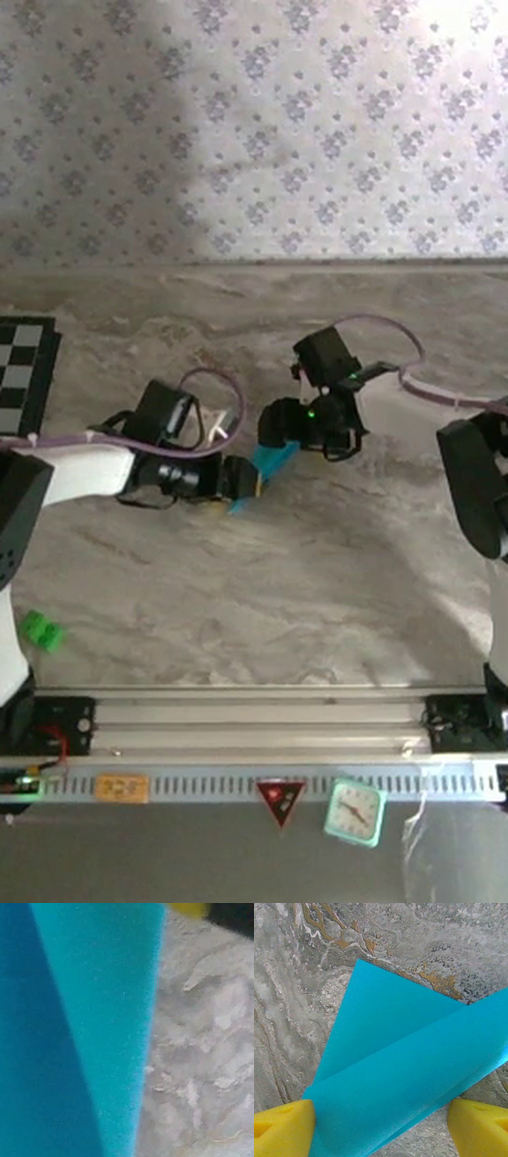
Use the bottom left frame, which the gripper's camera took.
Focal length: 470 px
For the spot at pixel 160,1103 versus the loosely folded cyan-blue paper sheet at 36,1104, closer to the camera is the loosely folded cyan-blue paper sheet at 36,1104.
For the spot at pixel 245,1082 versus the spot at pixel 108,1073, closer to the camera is the spot at pixel 108,1073.
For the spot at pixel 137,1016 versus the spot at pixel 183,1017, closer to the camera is the spot at pixel 137,1016.
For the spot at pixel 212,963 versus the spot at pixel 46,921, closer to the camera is the spot at pixel 46,921.
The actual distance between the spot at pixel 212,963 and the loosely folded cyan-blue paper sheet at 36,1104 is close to 9.4cm.
